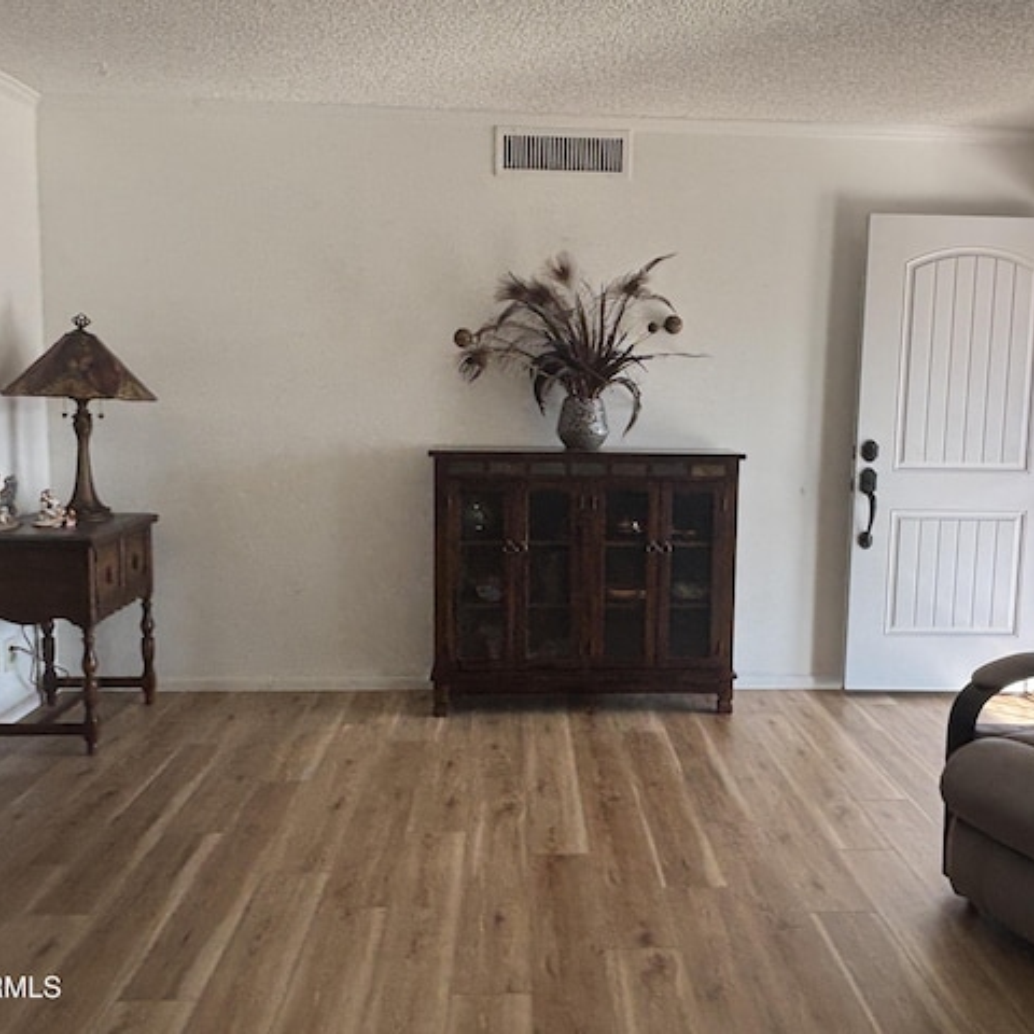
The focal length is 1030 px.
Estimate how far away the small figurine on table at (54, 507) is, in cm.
376.4
